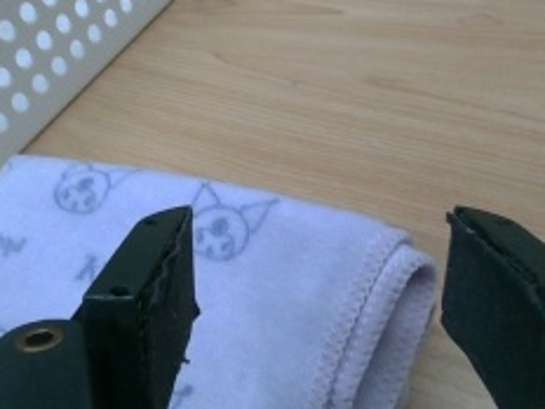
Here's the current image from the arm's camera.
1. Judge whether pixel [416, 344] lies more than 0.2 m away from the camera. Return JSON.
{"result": false}
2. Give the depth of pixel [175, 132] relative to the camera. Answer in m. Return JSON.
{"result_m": 0.248}
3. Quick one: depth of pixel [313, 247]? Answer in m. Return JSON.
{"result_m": 0.141}
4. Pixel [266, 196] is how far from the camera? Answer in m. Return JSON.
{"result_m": 0.157}
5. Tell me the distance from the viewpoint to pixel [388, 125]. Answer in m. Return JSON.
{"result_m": 0.222}
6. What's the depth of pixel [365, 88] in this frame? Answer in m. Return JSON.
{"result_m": 0.241}
